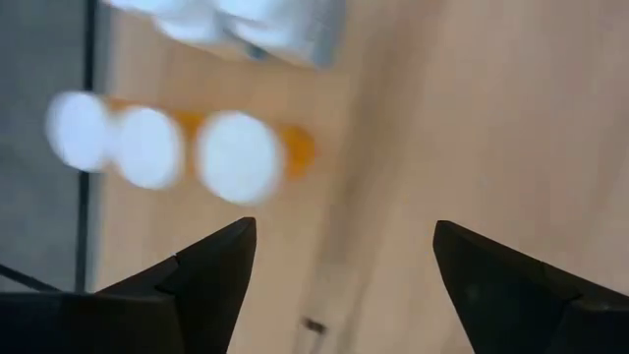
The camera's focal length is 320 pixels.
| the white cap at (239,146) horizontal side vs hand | left |
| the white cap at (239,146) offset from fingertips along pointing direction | 54 millimetres |
